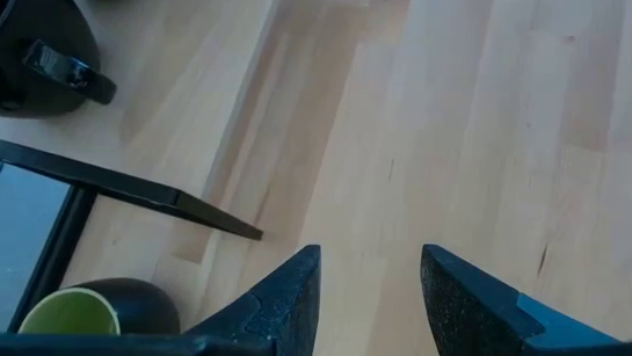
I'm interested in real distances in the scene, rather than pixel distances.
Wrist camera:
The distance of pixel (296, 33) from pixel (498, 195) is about 299 mm.
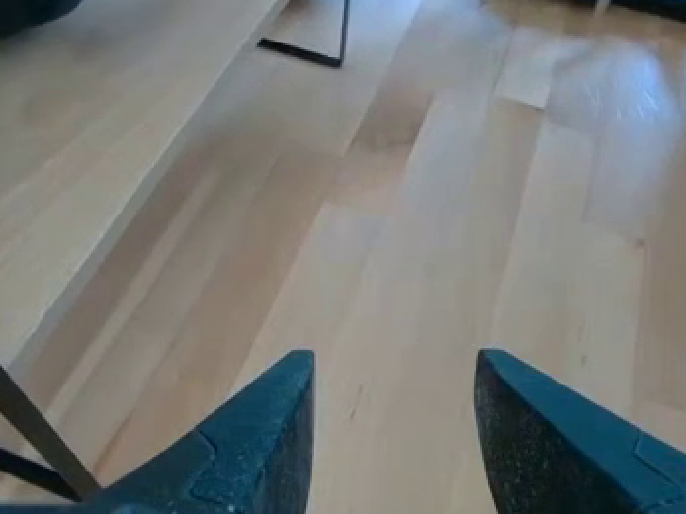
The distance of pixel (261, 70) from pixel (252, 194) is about 144 mm.
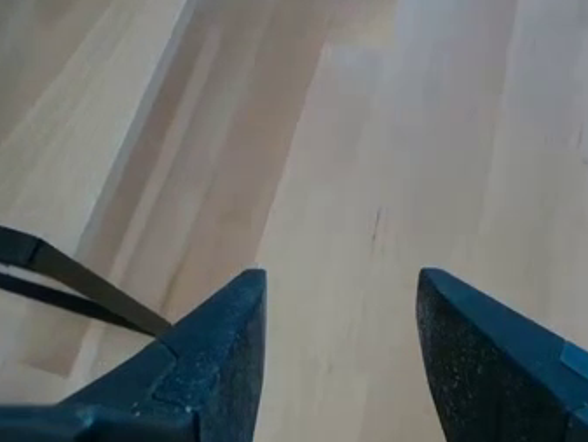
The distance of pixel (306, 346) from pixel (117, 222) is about 161 mm.
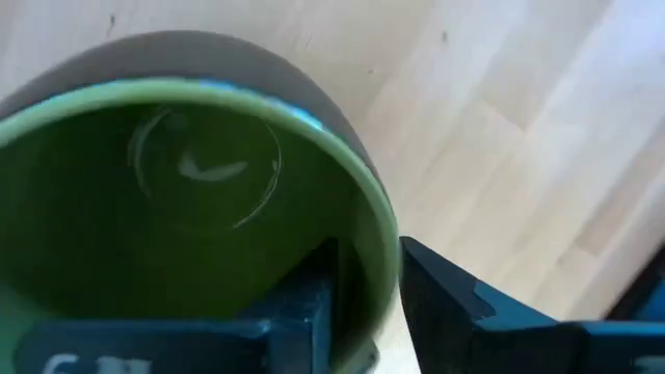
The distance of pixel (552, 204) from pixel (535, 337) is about 223 mm.
